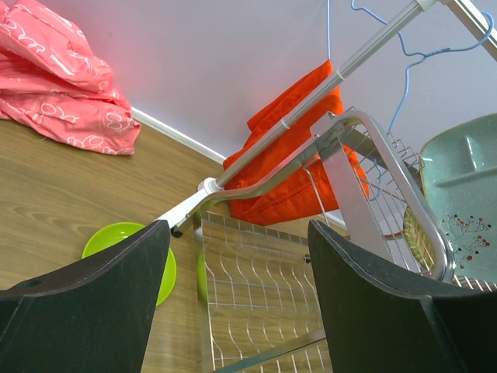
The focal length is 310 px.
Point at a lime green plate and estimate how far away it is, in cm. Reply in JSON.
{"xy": [112, 233], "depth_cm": 50.0}
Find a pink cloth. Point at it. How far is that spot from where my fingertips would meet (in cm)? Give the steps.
Where the fingertips would meet: at (237, 228), depth ≈ 14.9 cm
Pink cloth: at (57, 91), depth ≈ 50.7 cm
Ahead = object depth − fingertip depth = 50.7 − 14.9 = 35.8 cm
Right of the fingertips ≈ -31.9 cm
Down from the fingertips ≈ -18.5 cm
Distance = √(ahead² + right² + down²) = √(35.8² + (-31.9)² + (-18.5)²) = 51.4 cm
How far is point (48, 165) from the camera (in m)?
0.502
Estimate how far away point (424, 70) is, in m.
0.661
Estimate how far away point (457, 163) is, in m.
0.437
